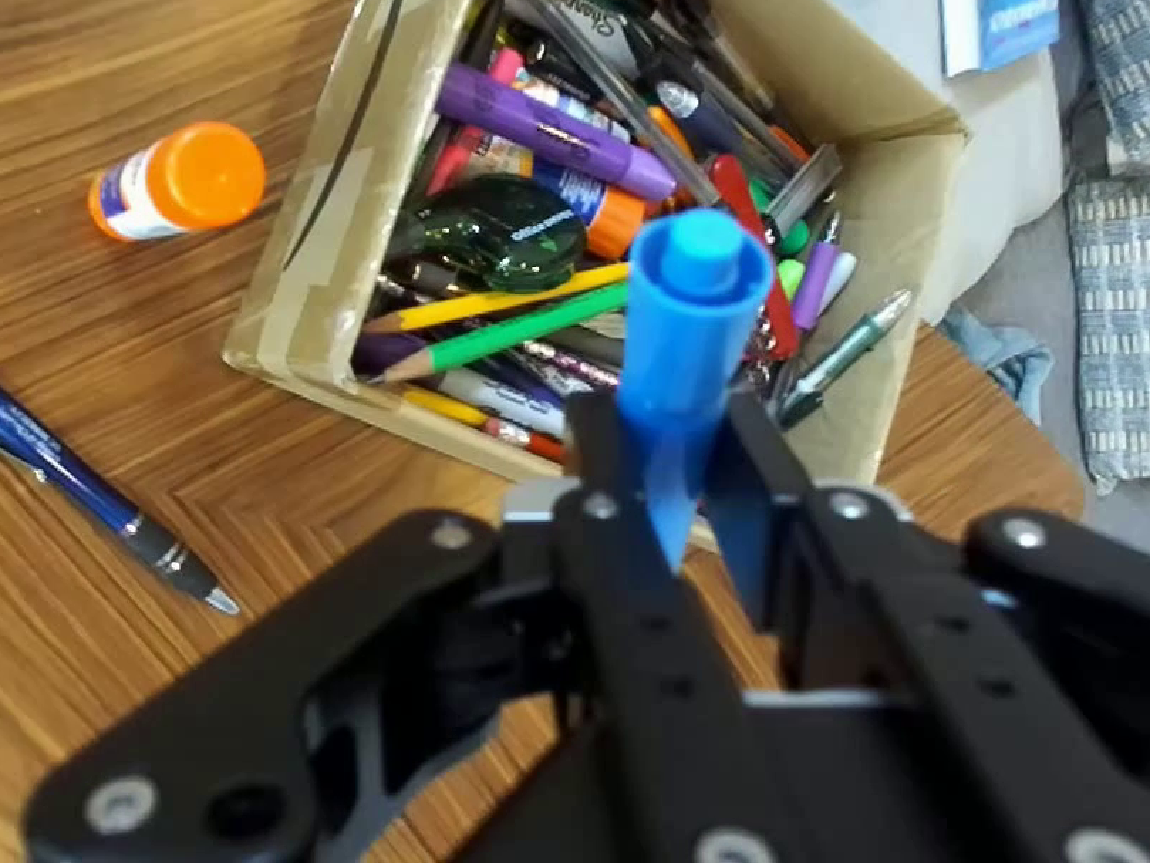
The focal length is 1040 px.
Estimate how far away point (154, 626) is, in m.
0.374
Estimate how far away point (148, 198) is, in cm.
29.0
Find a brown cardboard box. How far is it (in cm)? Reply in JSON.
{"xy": [863, 107], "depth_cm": 43.7}
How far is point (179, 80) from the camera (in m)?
0.370
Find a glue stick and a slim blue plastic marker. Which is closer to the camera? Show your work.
Glue stick: pixel (188, 185), depth ≈ 26.9 cm
Slim blue plastic marker: pixel (700, 282), depth ≈ 13.6 cm
Compare the depths: 13.6 < 26.9
Closer: slim blue plastic marker
